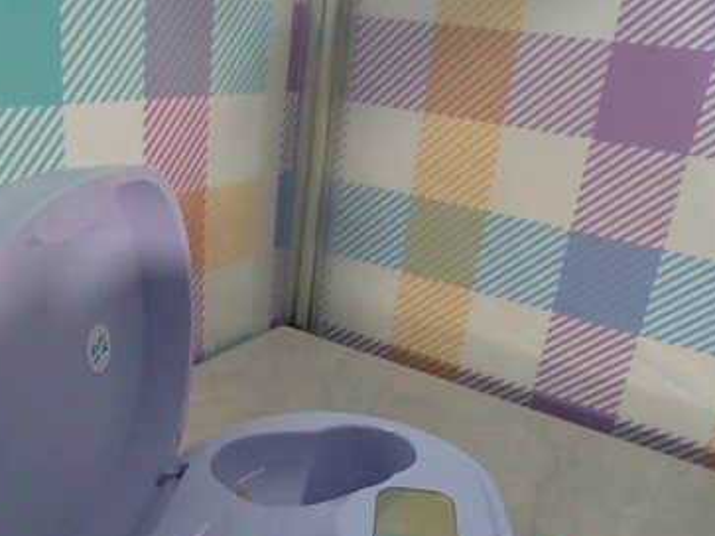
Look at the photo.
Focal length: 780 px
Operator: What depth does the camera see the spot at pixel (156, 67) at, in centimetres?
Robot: around 67.2 centimetres
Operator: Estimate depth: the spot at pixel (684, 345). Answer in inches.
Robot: around 29.9 inches
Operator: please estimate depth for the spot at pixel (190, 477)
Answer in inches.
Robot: around 3.3 inches
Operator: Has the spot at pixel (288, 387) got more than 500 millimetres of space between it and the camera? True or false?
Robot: true
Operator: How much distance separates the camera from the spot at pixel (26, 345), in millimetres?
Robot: around 69 millimetres
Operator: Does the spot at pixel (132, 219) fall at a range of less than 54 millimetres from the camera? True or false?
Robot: false
